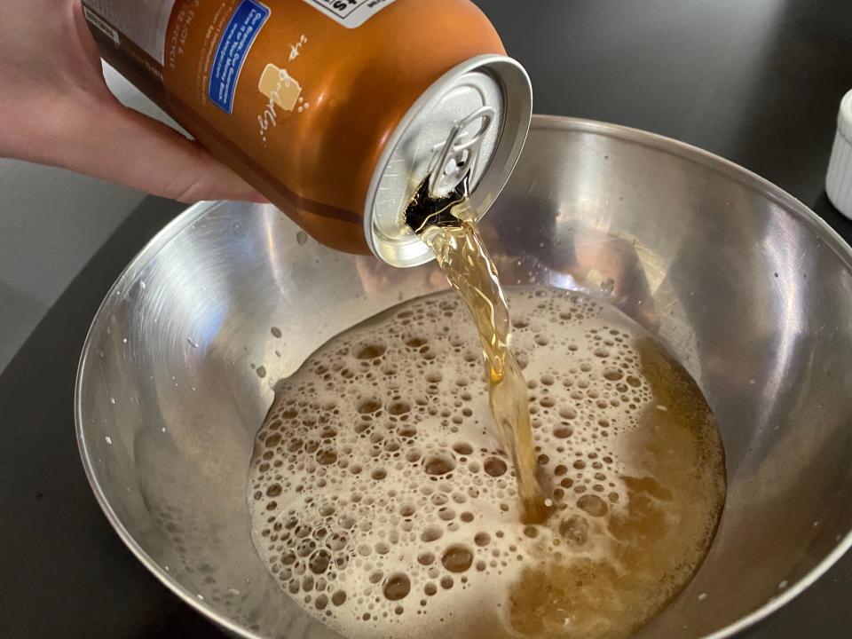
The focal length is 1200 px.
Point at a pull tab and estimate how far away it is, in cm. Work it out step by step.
Pixel: (458, 153)
Opposite edges: (431, 196), (488, 106)
Span in the image = sqrt((488 - 431)^2 + (196 - 106)^2) = 107 px
Real span ≈ 2.4 cm
Depth = focal length * real span / span in the image = 1200 * 2.4 / 107 = 26.9 cm
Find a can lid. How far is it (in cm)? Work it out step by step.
Pixel: (424, 138)
Opposite edges: (371, 248), (518, 64)
Span in the image = sqrt((518 - 371)^2 + (248 - 64)^2) = 236 px
Real span ≈ 5.3 cm
Depth = focal length * real span / span in the image = 1200 * 5.3 / 236 = 26.9 cm
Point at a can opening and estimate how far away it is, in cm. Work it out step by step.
Pixel: (435, 207)
Opposite edges: (406, 224), (469, 187)
Span in the image = sqrt((469 - 406)^2 + (224 - 187)^2) = 73 px
Real span ≈ 1.7 cm
Depth = focal length * real span / span in the image = 1200 * 1.7 / 73 = 27.9 cm
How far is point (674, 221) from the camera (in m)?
0.38
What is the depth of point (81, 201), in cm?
40.8
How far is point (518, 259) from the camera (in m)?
0.40
